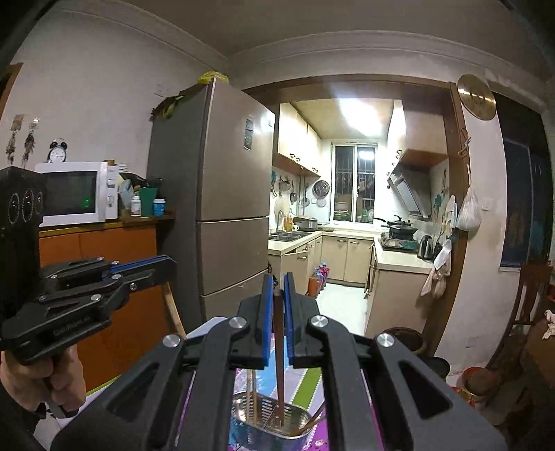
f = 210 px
**Question:** Between the surface at 335,287 and the surface at 137,301, which is further from where the shot was taken?
**Answer:** surface at 335,287

**Question:** What is the depth value of the surface at 161,239? Measure in centimetres.
**Answer:** 107

**Question:** Does the camera see the surface at 258,75 from a shorter distance than the surface at 332,196? (Y/N)
**Answer:** Y.

**Question:** Looking at this photo, what's the depth of the surface at 326,186? Measure in centimetres.
**Answer:** 340

**Question:** What's the distance between the surface at 161,239 and the surface at 405,293? Measure in centimetres.
**Answer:** 171

**Question:** So how far away from us is the surface at 405,293 in this picture? Measure in centimetres.
**Answer:** 137

**Question:** How far apart are the surface at 137,301 and the surface at 332,196 in real space, point to point? Measure in centimetres.
**Answer:** 325

